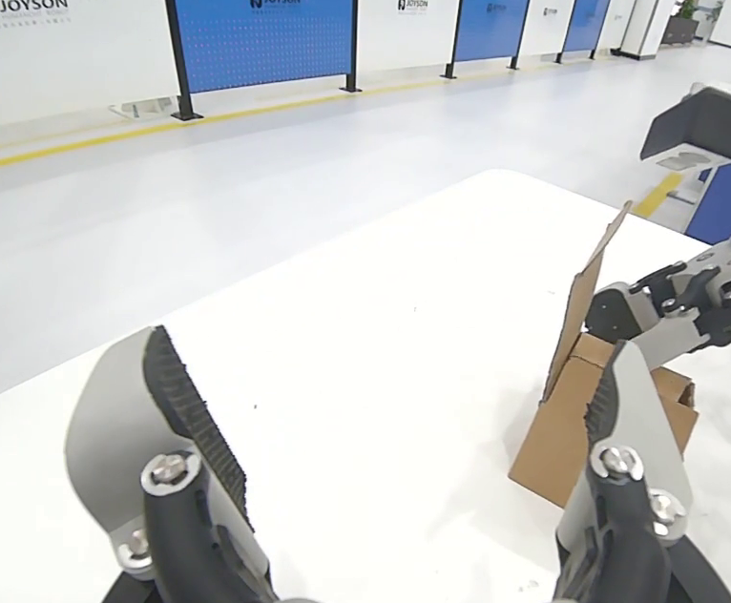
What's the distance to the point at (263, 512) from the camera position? 0.267 metres
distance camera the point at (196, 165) 2.403 metres
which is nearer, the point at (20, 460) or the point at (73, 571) the point at (73, 571)
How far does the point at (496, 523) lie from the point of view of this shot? 0.264 metres
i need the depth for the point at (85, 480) 0.079 metres
